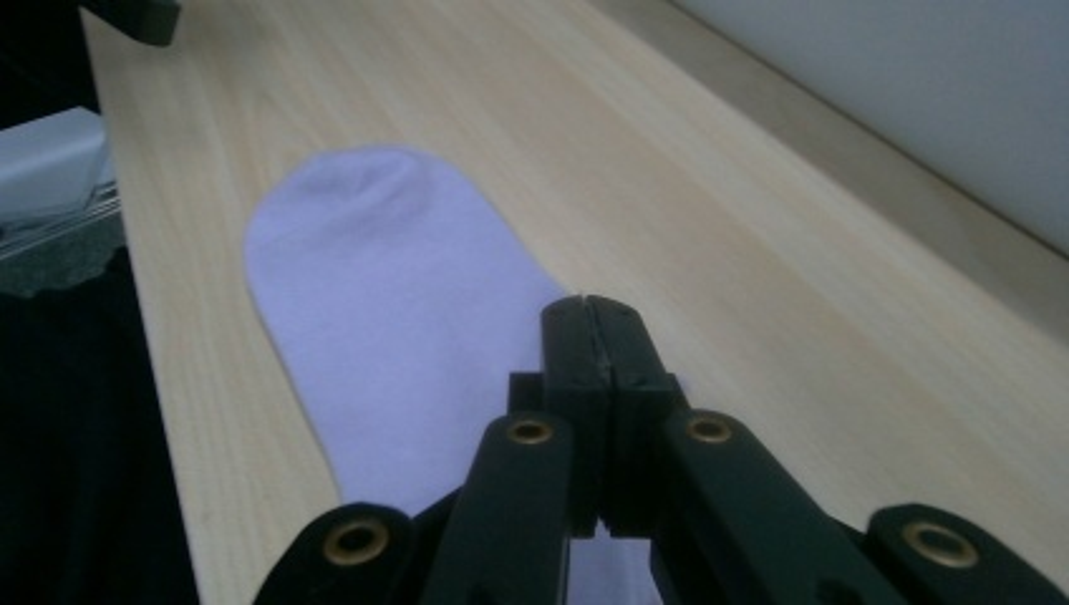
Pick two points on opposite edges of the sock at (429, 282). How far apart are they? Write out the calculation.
True size ≈ 8.8 cm
Opposite edges: (297, 392), (503, 222)
Size in the image = √((503 - 297)² + (392 - 222)²) = 267 px
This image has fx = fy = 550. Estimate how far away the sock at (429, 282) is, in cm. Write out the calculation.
Depth = focal length · true size / size in the image = 550 · 8.8 / 267 = 18.1 cm
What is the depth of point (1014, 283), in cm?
17.0
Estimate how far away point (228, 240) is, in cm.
19.9
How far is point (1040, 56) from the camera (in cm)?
14.8
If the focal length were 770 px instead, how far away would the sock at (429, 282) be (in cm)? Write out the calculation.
Depth = focal length · true size / size in the image = 770 · 8.8 / 267 = 25.4 cm
